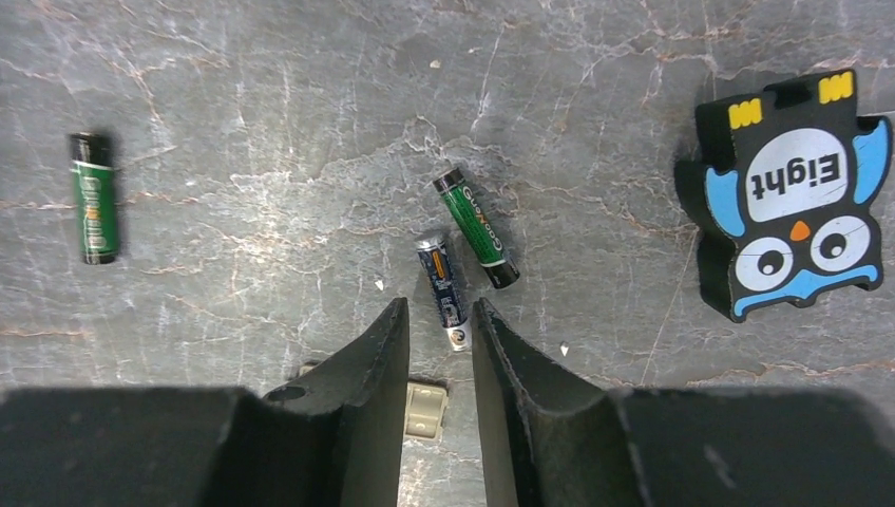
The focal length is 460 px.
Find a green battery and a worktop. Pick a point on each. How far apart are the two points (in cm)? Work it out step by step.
Green battery: pixel (477, 227), depth ≈ 14.7 cm
Worktop: pixel (264, 95), depth ≈ 14.5 cm
Offset in the image plane ≈ 8.0 cm
Depth offset = 14.7 − 14.5 = 0.2 cm
Total distance = √(offset in the image plane² + depth offset²) = √(8.0² + 0.2²) = 8.0 cm
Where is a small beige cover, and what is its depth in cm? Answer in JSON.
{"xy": [422, 407], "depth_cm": 17.4}
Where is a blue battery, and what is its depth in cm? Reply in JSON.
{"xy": [443, 290], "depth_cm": 15.2}
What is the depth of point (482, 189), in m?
0.152
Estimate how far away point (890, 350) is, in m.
0.168
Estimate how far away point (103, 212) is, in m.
0.153
